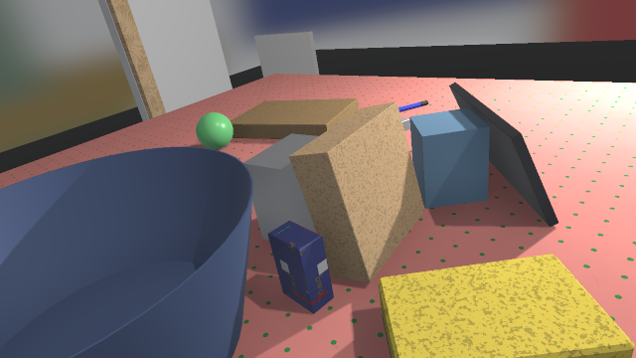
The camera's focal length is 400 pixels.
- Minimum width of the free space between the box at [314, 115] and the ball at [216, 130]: 11 mm
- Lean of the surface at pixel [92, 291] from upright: 90°
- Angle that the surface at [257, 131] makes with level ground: 90°
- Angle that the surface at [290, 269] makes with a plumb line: 0°
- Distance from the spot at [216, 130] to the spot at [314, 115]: 151 mm
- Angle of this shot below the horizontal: 26°
